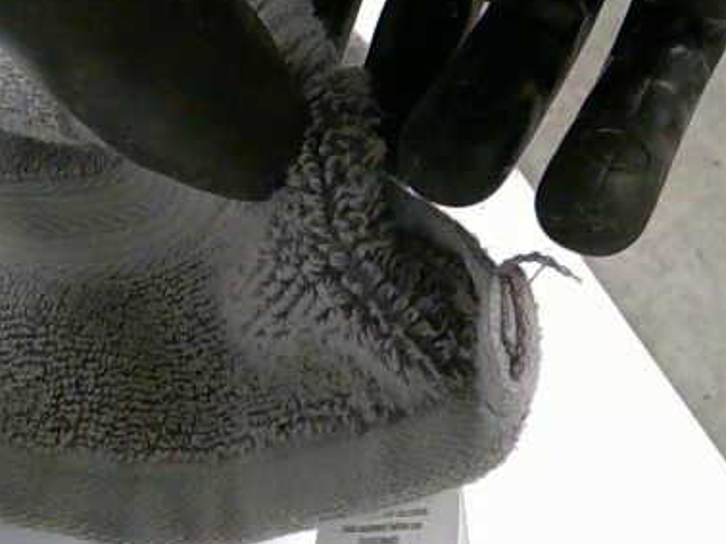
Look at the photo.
Need the farther of point (542, 437) and point (508, 195) from the camera. Answer in JSON.
Answer:
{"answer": "point (508, 195)"}
Please compute the straight-line distance between point (619, 443) and point (619, 275). [centimeters] Answer in JSON.
Answer:
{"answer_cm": 18.4}
What is the true 3D distance from point (725, 373) to point (711, 341) in centimeters? Answer in JSON.
Answer:
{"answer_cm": 3.0}
